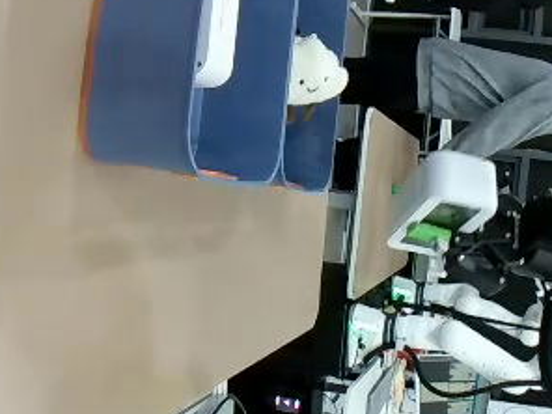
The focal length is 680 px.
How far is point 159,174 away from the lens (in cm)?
61.1

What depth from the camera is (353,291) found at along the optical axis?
2083mm

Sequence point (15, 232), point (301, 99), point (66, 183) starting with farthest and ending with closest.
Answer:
point (301, 99) → point (66, 183) → point (15, 232)

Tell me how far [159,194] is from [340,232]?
5.669 feet

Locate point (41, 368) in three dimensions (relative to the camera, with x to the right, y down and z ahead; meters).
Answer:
(-0.171, 0.110, 0.459)

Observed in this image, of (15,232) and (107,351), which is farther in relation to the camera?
(107,351)

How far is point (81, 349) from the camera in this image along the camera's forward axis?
0.508 m

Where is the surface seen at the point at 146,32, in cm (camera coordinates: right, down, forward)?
(-9.3, -12.3, 46.5)

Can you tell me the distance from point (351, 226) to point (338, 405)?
59.3 centimetres

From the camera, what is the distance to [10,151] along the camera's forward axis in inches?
16.42

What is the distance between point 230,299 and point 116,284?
0.263 metres

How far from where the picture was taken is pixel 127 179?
0.559 m

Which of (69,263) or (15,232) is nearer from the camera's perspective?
(15,232)

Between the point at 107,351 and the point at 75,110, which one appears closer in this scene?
the point at 75,110

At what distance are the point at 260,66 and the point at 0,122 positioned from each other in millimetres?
292

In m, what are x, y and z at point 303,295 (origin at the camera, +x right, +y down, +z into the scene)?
(0.043, 0.145, 1.105)

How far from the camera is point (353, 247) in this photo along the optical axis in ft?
6.957

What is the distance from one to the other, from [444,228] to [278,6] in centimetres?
26.8

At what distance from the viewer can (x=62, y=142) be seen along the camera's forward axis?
0.469 meters

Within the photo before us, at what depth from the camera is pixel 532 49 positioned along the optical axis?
13.784 ft

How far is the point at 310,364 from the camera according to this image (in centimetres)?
216.7

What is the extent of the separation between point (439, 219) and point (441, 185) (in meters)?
0.059

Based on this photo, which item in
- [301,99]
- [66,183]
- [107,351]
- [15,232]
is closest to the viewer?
[15,232]
